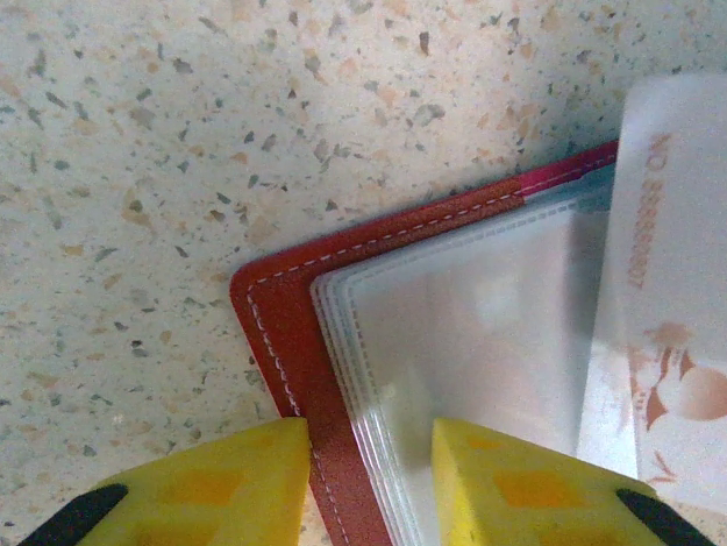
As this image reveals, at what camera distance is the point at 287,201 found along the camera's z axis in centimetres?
8.1

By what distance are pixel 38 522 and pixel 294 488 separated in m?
0.05

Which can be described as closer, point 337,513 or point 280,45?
point 280,45

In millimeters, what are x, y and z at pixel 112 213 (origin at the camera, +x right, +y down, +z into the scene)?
(-41, -10, 74)

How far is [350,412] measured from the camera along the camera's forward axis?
3.52 inches

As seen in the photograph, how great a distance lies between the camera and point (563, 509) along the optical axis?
58mm

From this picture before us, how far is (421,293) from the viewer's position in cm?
8.1

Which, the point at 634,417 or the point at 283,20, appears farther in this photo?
the point at 634,417

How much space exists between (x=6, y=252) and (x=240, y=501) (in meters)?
0.05

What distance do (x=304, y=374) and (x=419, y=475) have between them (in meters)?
0.03

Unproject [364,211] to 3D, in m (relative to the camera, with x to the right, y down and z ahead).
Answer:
(0.000, -0.012, 0.085)

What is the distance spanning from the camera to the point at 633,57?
0.296 ft

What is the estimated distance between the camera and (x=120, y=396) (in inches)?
3.26

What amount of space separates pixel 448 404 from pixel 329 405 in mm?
23

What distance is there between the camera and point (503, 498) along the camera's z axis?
0.202 feet

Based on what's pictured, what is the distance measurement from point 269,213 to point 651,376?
84 millimetres

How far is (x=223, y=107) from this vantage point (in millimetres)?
73

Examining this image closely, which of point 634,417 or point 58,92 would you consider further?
point 634,417

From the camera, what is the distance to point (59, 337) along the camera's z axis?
0.08 meters

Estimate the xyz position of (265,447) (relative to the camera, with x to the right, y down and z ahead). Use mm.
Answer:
(-16, 29, 75)
